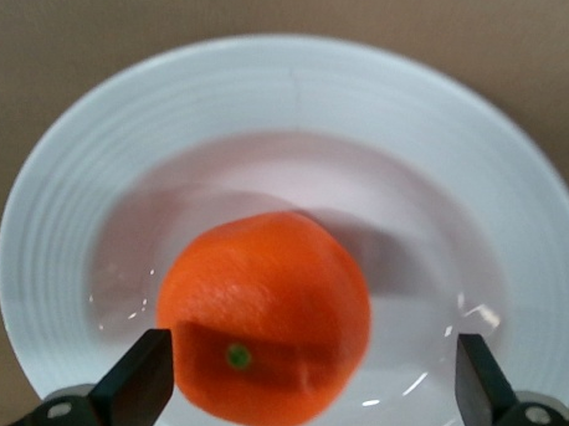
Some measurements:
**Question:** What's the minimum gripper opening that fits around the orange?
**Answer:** 2.6 inches

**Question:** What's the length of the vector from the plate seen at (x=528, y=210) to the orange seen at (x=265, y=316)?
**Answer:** 3.6 inches

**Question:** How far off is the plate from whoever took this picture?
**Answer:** 6.4 inches

